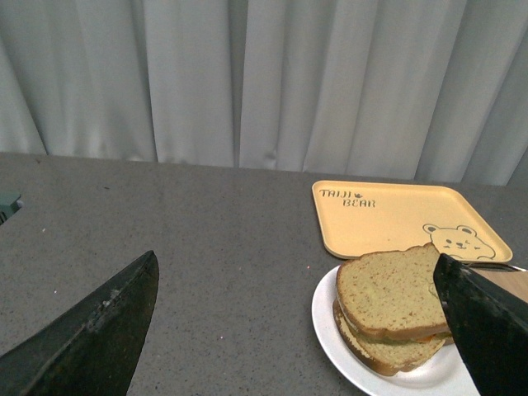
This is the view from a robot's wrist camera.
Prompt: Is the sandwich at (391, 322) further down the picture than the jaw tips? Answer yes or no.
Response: yes

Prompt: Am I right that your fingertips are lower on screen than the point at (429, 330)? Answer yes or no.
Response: no

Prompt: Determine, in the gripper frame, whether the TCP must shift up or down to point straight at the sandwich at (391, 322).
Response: down

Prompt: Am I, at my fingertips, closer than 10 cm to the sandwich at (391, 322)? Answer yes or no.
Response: no

